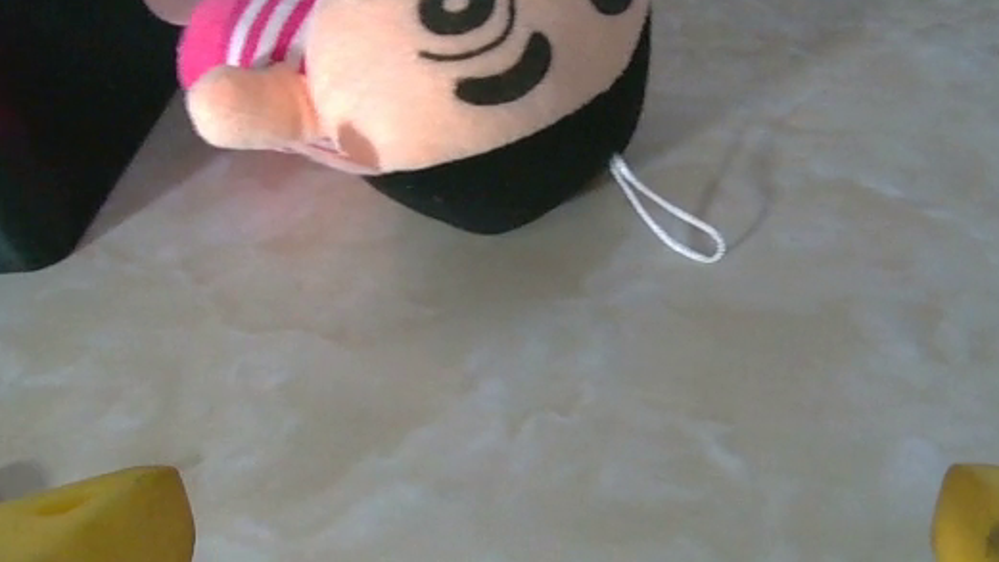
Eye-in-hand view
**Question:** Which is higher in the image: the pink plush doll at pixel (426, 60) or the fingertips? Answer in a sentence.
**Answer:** In the image, the pink plush doll at pixel (426, 60) appears higher than the fingertips.

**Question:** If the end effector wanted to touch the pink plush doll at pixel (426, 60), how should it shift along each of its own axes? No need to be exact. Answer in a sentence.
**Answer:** Travel 4 cm left, 2 cm up and 13 cm forward.

